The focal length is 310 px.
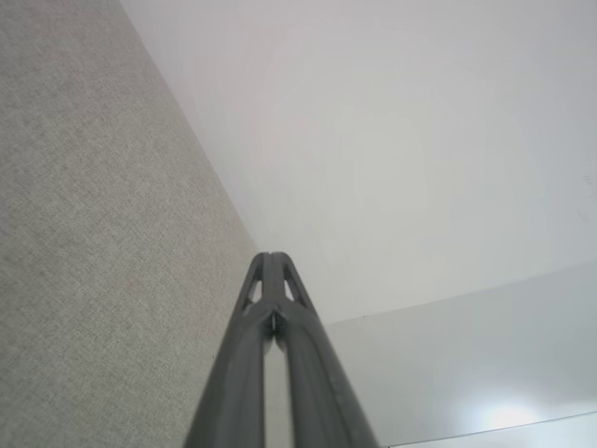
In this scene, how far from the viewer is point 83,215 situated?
0.17 m

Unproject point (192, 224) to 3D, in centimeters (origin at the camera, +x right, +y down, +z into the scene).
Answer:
(-10.3, 0.0, 28.0)

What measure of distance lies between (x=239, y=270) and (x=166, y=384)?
0.516ft

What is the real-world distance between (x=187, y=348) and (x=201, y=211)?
13.5 centimetres

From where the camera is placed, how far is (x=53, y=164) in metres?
0.16

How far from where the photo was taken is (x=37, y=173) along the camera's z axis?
0.490 ft

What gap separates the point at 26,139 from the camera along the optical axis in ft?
0.49

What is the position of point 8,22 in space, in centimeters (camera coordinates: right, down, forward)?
(-17.8, -12.4, 15.5)

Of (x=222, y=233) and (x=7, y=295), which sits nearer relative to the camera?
(x=7, y=295)

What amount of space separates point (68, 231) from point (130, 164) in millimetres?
83

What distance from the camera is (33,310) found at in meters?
0.13

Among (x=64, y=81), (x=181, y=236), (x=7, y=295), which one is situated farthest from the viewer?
(x=181, y=236)

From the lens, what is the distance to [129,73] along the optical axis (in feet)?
0.85

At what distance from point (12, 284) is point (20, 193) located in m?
0.05

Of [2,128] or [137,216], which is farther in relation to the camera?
[137,216]

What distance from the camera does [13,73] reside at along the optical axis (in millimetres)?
151

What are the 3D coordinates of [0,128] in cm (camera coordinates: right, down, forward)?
(-15.6, -5.0, 13.6)

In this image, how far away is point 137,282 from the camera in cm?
19.6

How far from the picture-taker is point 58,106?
6.87 inches

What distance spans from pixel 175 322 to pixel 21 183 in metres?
0.14

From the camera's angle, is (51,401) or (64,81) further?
(64,81)

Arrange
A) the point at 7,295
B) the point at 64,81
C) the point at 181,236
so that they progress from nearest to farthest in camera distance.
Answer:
the point at 7,295 → the point at 64,81 → the point at 181,236

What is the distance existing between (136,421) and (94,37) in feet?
0.97
